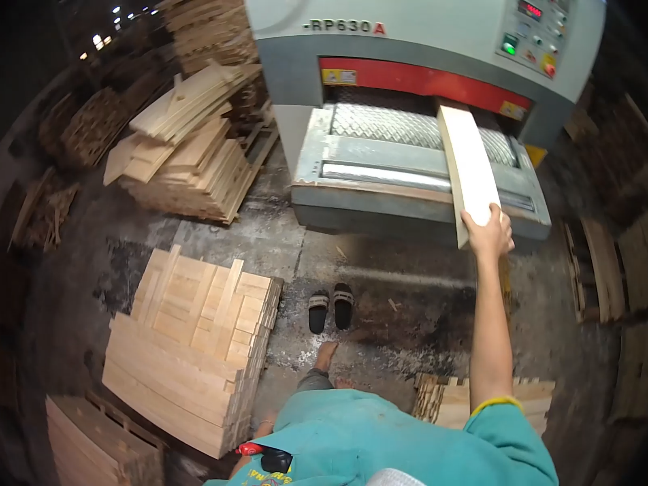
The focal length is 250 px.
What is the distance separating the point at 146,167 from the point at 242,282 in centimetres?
86.2

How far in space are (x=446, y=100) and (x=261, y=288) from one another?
1.140 metres

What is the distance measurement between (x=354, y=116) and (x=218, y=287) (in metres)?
1.003

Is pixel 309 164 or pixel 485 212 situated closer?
pixel 485 212

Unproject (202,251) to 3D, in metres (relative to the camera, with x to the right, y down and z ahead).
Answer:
(-0.867, 0.058, 1.639)

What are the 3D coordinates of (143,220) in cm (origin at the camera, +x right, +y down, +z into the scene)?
(-157.9, -20.8, 175.9)

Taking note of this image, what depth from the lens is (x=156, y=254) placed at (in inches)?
50.17

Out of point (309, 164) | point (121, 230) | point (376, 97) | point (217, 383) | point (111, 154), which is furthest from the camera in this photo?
point (121, 230)

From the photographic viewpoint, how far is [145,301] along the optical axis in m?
1.151

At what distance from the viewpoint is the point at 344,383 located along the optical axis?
3.965 ft

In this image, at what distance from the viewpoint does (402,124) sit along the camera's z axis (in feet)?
2.293

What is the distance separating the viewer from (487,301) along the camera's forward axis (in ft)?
1.198

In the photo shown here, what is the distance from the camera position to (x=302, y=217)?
2.307 feet

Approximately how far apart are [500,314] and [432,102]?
72.5 centimetres

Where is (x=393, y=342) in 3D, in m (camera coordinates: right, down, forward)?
(0.396, 0.561, 1.296)

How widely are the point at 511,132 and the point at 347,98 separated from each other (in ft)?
2.188

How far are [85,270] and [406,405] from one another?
3.028 m

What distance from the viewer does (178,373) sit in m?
0.877

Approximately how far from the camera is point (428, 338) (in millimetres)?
1293

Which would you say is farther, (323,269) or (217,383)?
(323,269)

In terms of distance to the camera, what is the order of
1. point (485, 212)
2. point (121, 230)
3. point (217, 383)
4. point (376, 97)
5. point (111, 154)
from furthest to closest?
1. point (121, 230)
2. point (111, 154)
3. point (217, 383)
4. point (376, 97)
5. point (485, 212)

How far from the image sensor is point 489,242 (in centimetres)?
40.7
